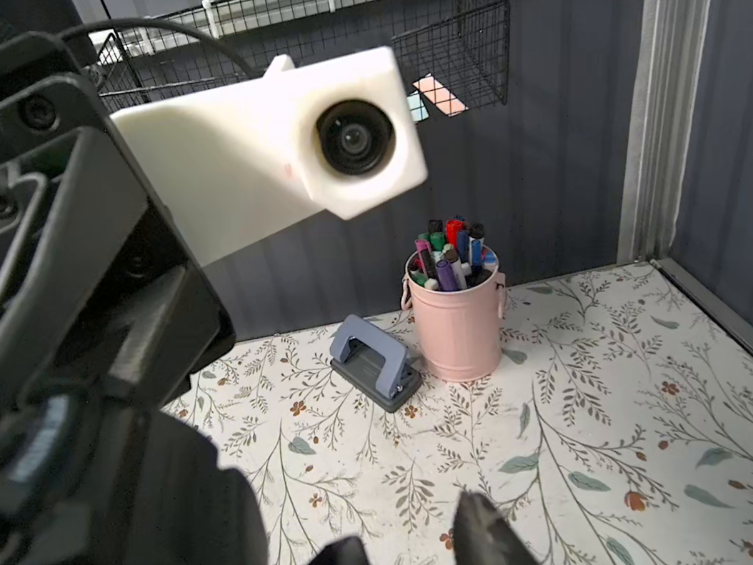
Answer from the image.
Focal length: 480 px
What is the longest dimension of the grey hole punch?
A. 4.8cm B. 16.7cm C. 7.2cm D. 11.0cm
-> D
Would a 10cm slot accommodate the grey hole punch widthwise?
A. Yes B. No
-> A
